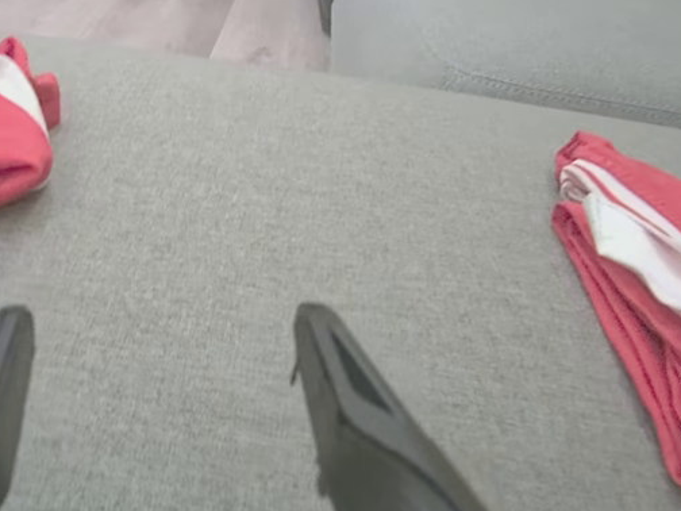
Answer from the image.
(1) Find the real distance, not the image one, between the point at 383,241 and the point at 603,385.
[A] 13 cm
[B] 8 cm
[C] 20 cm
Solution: B
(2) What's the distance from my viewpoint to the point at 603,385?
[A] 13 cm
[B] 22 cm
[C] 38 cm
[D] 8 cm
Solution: B
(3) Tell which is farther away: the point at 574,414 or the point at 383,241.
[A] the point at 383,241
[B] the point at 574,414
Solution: A
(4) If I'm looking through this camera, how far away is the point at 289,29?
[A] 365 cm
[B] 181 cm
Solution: B
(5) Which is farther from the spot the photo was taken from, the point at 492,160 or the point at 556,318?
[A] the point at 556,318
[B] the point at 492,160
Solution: B
